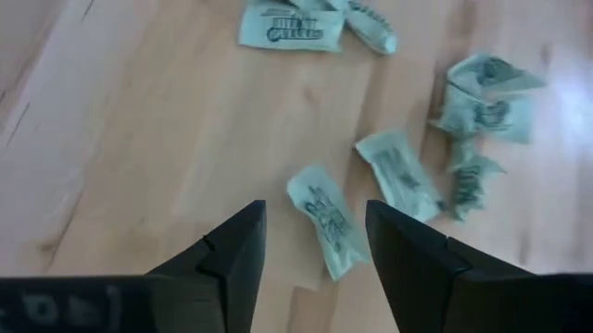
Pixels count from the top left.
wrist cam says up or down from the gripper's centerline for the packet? down
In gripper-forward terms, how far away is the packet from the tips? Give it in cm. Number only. 4.4
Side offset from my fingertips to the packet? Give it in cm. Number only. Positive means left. -0.9
